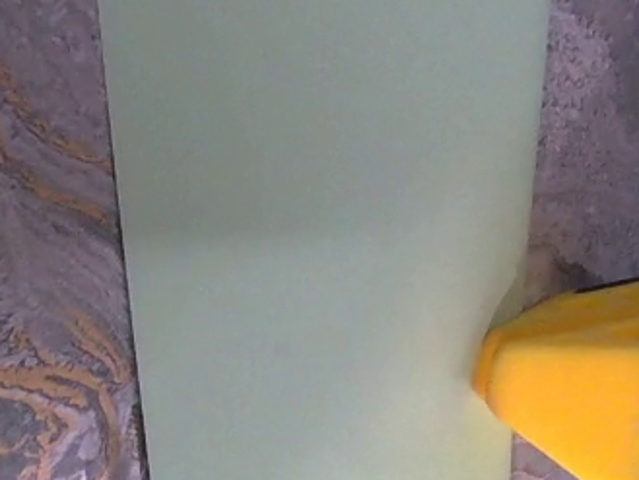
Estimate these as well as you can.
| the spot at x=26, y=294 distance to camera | 4.0 inches |
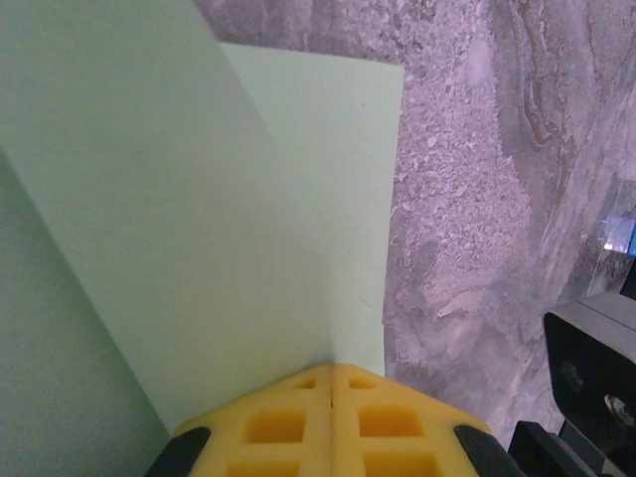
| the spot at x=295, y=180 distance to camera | 2.8 inches |
